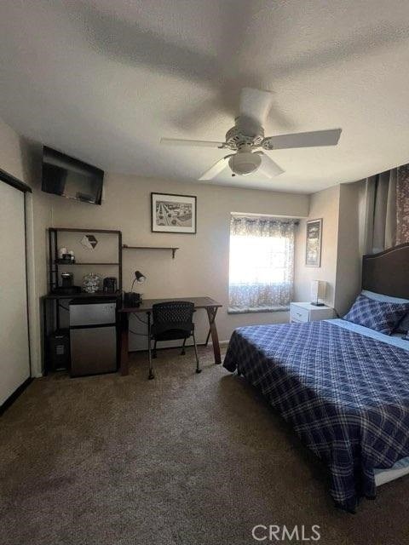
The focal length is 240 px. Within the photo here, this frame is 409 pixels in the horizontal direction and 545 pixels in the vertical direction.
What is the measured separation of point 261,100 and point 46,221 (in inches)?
103

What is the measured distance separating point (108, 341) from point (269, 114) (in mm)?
2653

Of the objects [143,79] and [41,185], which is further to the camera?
[41,185]

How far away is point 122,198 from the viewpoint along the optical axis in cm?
315

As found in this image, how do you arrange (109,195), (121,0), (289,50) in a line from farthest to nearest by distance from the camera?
1. (109,195)
2. (289,50)
3. (121,0)

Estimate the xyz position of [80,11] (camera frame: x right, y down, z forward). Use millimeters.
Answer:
(-534, -1124, 1023)

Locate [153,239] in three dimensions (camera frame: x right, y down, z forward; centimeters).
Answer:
(-71, -46, 331)

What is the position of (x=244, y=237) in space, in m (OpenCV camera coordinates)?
(0.65, -0.58, 3.89)

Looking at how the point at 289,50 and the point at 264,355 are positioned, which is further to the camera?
the point at 264,355

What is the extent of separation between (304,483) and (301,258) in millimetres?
3237

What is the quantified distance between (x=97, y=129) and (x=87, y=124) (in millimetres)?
91

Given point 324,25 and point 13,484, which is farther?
point 13,484

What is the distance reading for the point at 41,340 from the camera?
8.61ft

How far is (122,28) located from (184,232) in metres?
2.39

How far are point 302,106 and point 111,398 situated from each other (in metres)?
2.85

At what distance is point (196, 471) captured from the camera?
1488 mm

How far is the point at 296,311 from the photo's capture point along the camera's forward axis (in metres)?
3.54

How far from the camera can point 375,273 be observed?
3.21 meters

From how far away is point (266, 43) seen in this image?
1139 millimetres

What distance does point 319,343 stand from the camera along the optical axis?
2.25 m

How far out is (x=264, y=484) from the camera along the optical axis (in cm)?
140

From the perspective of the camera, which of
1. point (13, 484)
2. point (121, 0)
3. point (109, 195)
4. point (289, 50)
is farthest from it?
point (109, 195)

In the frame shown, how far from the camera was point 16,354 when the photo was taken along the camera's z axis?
2.23 meters
